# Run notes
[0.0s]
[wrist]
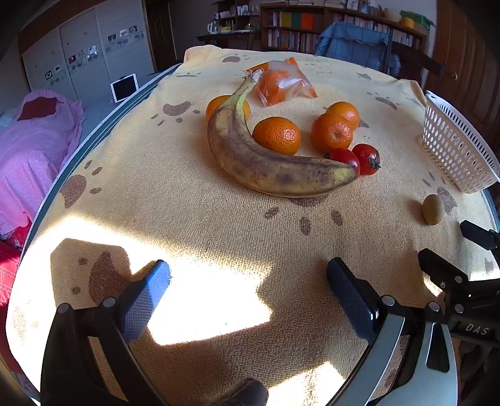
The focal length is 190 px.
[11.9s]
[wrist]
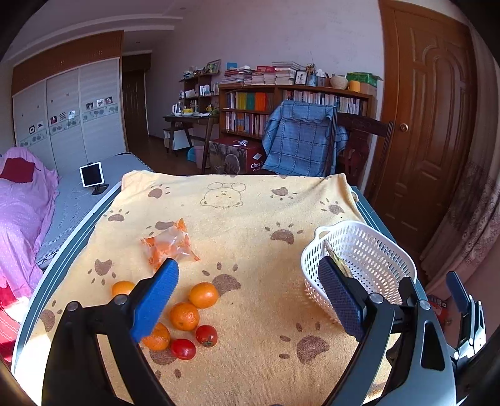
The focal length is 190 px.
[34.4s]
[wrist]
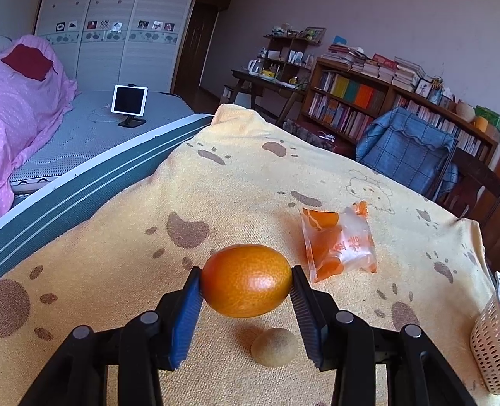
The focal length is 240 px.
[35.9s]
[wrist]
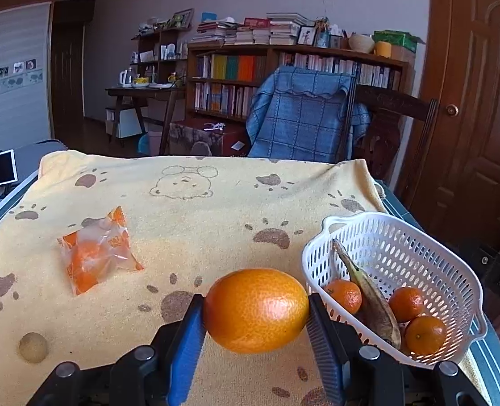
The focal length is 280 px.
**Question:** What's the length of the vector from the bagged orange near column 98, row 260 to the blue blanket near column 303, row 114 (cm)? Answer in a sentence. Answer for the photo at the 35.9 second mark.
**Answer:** The straight-line distance between the bagged orange near column 98, row 260 and the blue blanket near column 303, row 114 is 128.1cm.

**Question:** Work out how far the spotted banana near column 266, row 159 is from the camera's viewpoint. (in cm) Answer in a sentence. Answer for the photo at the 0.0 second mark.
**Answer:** The range from the camera to the spotted banana near column 266, row 159 is 12.6cm.

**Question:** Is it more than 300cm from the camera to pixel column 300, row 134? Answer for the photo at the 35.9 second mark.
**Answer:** No

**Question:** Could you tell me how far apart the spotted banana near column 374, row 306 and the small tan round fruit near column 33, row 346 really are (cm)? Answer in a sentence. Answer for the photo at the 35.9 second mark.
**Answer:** The distance from the spotted banana near column 374, row 306 to the small tan round fruit near column 33, row 346 is 31.0cm.

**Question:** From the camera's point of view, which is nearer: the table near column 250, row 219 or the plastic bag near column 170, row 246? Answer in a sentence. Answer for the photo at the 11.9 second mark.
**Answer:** Between the table near column 250, row 219 and the plastic bag near column 170, row 246, the one that comes first in depth is the plastic bag.

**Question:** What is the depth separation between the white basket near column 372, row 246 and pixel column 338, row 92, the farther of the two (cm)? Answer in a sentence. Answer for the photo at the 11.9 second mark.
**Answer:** With the white basket near column 372, row 246 set to zero depth, pixel column 338, row 92 sits at 81.4cm.

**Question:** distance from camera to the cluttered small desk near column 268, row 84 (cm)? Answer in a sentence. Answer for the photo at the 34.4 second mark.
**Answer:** The cluttered small desk near column 268, row 84 has a depth from the camera of 211.1cm.

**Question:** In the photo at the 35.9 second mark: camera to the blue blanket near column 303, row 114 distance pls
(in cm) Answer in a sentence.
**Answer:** The depth of the blue blanket near column 303, row 114 is 134.0cm.

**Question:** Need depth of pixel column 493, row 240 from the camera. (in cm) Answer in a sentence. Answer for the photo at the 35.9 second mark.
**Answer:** Along the camera's viewing axis, pixel column 493, row 240 is 111.0cm out.

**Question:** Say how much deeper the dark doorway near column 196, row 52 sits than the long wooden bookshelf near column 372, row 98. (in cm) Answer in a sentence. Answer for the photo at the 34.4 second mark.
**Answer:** Compared with the long wooden bookshelf near column 372, row 98, the dark doorway near column 196, row 52 is farther from the lens by 298.6cm.

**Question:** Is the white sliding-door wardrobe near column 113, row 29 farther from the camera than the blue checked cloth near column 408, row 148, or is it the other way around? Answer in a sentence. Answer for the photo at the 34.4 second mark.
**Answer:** Of the white sliding-door wardrobe near column 113, row 29 and the blue checked cloth near column 408, row 148, the camera is farther from the white sliding-door wardrobe.

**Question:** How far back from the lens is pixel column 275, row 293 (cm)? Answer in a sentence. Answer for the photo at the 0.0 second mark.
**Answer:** In camera coordinates, pixel column 275, row 293 has a depth of 10.3cm.

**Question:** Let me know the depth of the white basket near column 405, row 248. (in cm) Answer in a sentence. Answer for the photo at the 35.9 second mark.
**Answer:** From the lens, the white basket near column 405, row 248 is about 27.6cm away.

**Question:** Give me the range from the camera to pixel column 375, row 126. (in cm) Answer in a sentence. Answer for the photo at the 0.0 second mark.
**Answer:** The photo places pixel column 375, row 126 at a depth of 20.4cm.

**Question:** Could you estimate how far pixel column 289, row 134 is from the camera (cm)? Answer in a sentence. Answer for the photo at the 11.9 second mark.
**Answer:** The range from the camera to pixel column 289, row 134 is 135.8cm.

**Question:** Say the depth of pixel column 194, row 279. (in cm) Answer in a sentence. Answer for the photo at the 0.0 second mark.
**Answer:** The range from the camera to pixel column 194, row 279 is 10.7cm.

